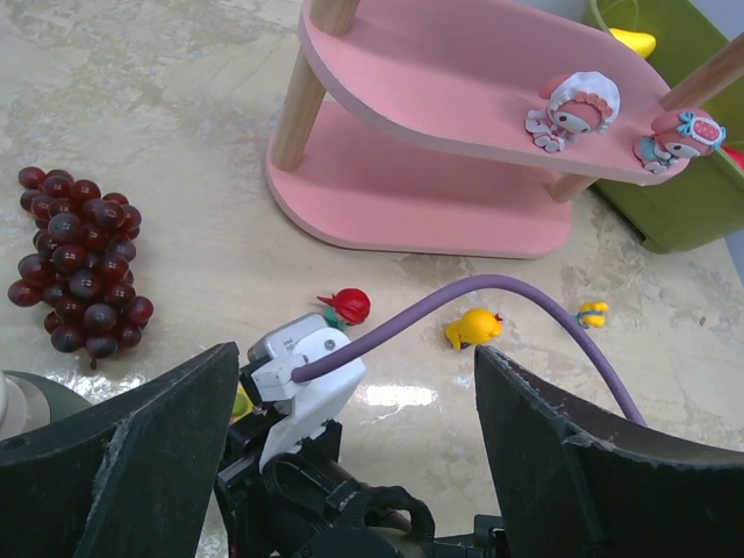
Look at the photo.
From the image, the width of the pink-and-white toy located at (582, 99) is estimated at 44 mm.
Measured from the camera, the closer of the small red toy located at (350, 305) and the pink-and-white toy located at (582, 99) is the pink-and-white toy.
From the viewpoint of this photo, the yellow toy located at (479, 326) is 438 mm away.
